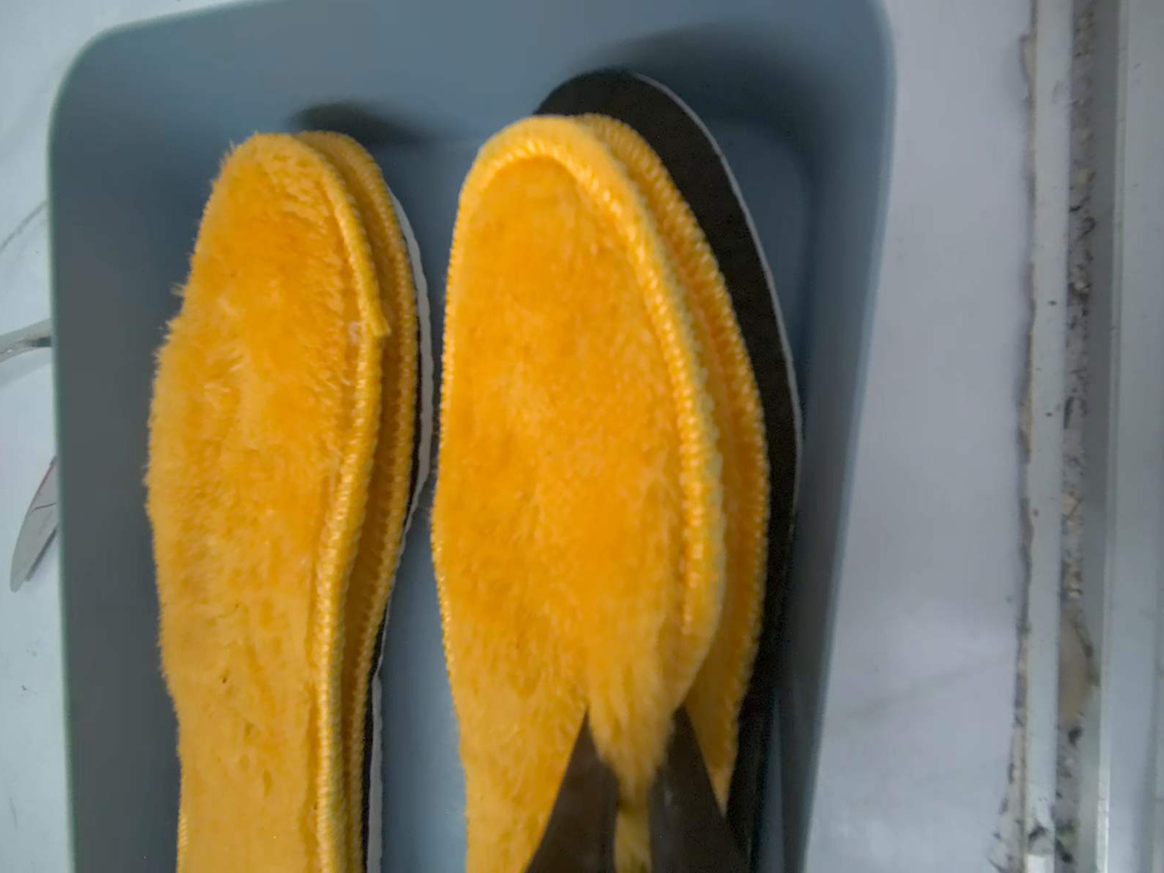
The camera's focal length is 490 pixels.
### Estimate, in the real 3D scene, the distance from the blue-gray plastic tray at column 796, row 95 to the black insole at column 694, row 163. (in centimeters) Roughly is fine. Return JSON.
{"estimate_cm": 3}

